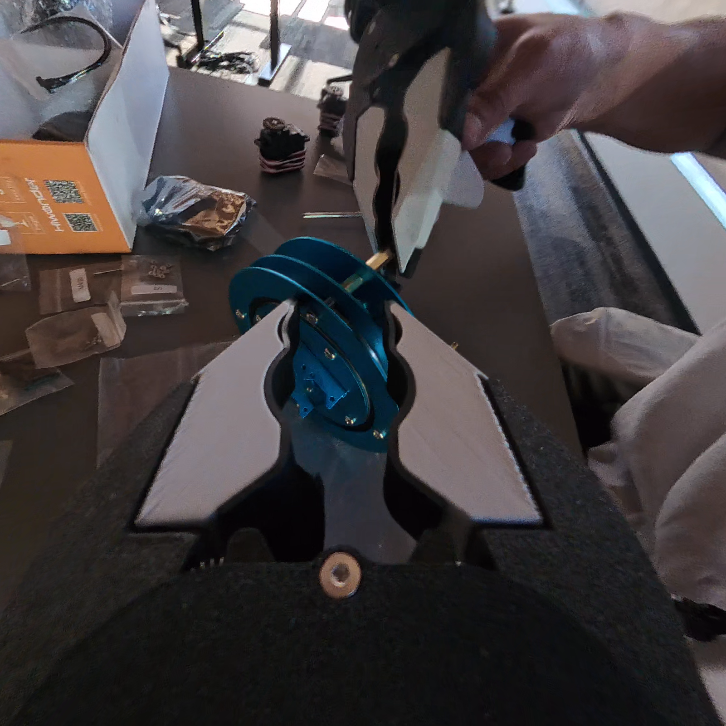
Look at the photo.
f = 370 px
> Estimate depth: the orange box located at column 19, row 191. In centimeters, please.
21.4
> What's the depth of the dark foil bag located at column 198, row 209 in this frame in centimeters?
28.7
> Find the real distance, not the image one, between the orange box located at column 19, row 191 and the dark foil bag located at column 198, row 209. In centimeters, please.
11.1
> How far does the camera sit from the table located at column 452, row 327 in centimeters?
31.0
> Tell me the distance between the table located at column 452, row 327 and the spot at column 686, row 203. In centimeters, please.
204.7
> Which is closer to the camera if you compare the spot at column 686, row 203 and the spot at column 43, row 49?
spot at column 43, row 49
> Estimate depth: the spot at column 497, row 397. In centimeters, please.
9.1
